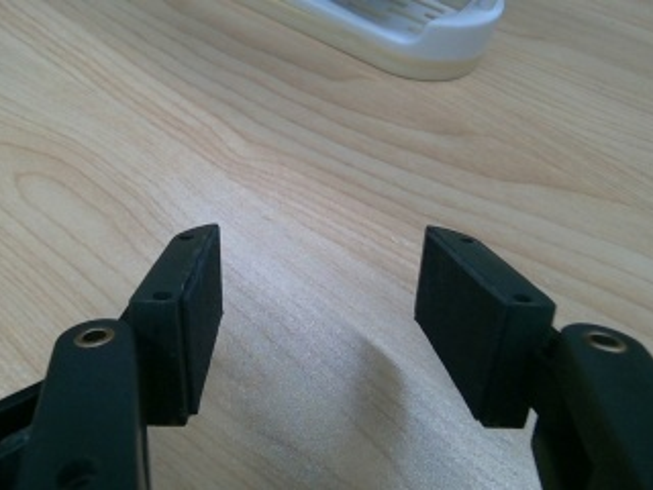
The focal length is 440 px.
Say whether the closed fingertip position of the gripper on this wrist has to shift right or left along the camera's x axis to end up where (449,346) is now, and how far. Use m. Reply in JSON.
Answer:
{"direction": "right", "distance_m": 0.026}

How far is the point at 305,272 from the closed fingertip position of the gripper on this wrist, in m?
0.02

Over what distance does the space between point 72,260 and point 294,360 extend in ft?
0.23

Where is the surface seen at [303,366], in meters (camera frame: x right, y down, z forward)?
(-0.006, 0.031, 0.114)

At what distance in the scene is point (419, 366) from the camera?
0.12m

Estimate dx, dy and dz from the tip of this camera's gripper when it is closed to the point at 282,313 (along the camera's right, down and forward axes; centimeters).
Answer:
(-1.0, 1.0, 0.9)

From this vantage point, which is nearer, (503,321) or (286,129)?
(503,321)

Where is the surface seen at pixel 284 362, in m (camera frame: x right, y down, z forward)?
(-0.011, 0.030, 0.113)

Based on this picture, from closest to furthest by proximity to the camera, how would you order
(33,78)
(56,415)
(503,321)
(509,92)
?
(56,415), (503,321), (33,78), (509,92)

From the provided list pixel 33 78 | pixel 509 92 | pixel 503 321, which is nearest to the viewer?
pixel 503 321

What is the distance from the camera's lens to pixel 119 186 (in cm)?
13.8

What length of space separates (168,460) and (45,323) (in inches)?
1.91

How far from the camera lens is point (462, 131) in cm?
18.0

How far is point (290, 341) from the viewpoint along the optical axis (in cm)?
11.7

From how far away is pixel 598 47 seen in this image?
239mm

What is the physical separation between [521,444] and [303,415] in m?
0.05

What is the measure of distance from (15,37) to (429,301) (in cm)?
20.0

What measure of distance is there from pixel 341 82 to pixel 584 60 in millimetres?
129

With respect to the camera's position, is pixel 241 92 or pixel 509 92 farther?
pixel 509 92

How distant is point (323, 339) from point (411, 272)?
36 mm

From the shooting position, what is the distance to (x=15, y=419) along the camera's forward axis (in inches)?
2.37

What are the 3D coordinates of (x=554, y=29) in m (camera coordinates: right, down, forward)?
(0.119, -0.114, 0.245)

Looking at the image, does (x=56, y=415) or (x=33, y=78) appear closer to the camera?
(x=56, y=415)

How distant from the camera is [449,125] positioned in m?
0.18

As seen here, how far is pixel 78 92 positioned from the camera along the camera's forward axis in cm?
16.1

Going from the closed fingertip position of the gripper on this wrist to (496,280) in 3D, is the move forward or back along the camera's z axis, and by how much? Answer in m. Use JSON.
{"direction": "back", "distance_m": 0.033}

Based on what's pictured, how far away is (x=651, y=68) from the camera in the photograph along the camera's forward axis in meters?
0.23
